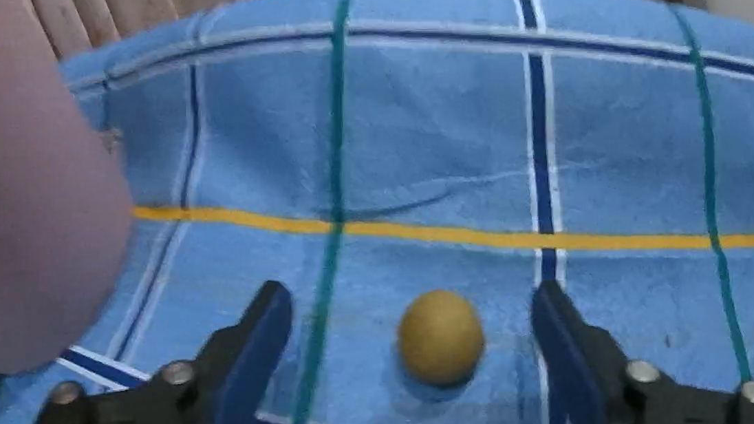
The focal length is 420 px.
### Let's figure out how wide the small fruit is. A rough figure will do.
26 millimeters

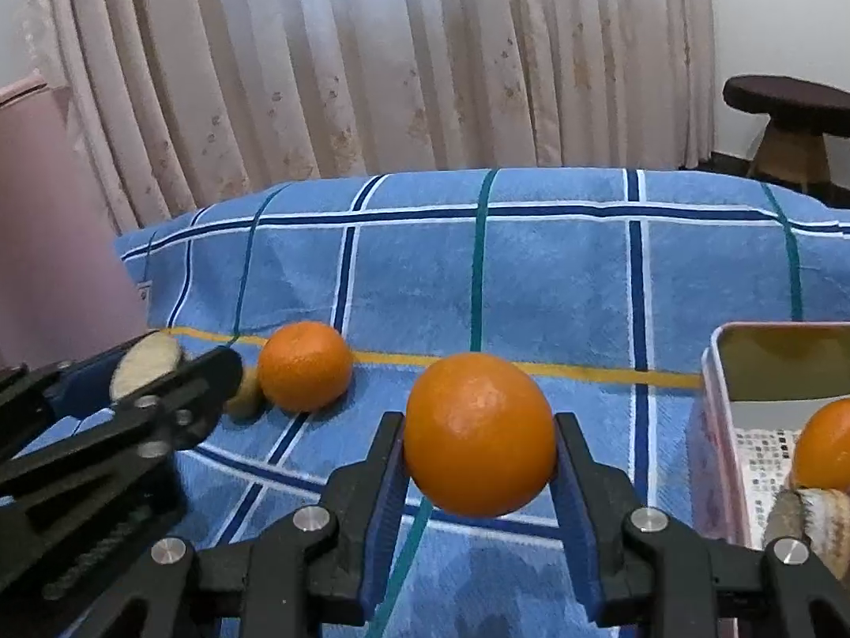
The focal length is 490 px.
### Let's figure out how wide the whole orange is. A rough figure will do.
33 millimeters

